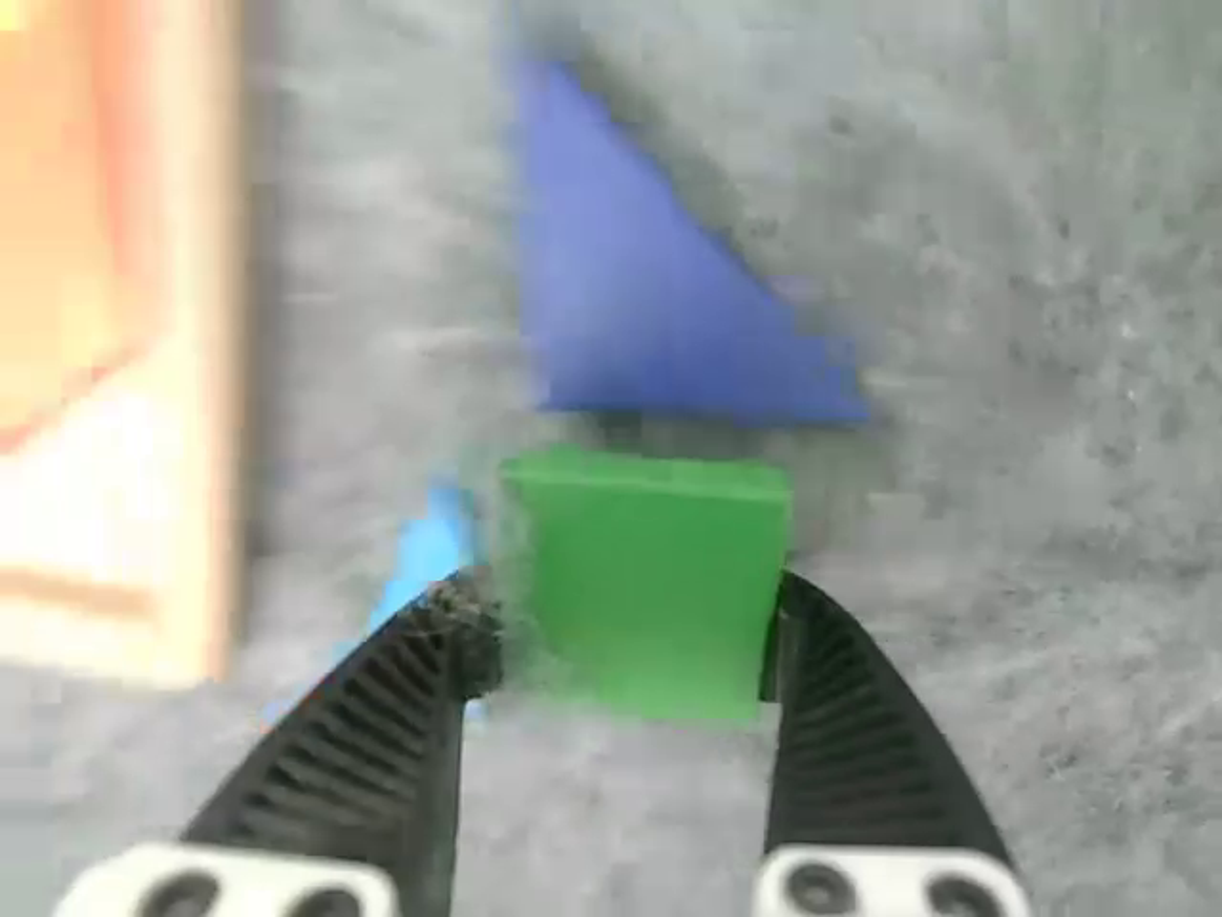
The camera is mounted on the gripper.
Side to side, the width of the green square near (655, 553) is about 3.3 cm.
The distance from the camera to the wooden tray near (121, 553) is 14.9 cm.
